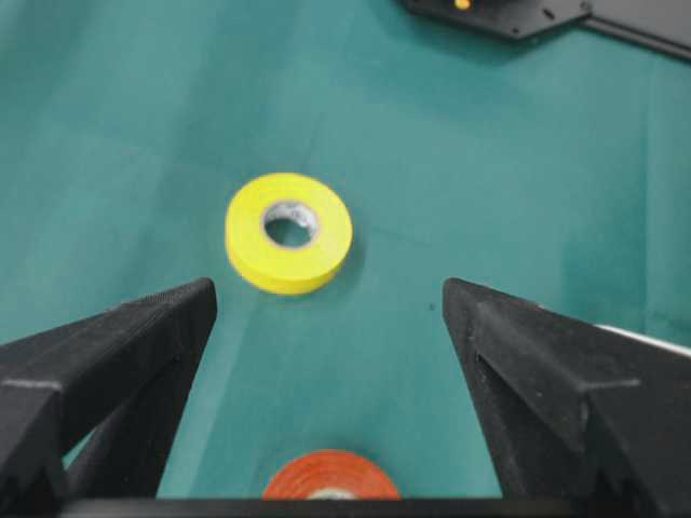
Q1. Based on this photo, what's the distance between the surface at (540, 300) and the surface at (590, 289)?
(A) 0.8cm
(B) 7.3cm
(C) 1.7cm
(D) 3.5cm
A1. D

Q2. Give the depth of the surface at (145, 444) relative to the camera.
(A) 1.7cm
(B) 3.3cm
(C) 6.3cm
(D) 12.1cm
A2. D

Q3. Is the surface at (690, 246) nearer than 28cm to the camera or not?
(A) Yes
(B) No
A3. B

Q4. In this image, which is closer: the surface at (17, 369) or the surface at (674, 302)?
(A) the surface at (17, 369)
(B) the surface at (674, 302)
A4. A

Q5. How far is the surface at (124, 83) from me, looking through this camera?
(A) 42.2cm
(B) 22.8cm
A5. A

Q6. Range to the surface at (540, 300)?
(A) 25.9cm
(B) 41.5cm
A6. B

